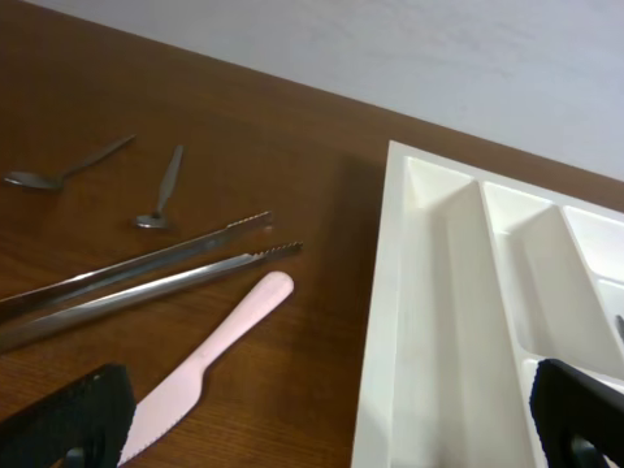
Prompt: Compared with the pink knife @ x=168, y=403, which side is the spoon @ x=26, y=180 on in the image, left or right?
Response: Left

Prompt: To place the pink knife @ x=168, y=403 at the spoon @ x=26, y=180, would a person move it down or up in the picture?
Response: Up

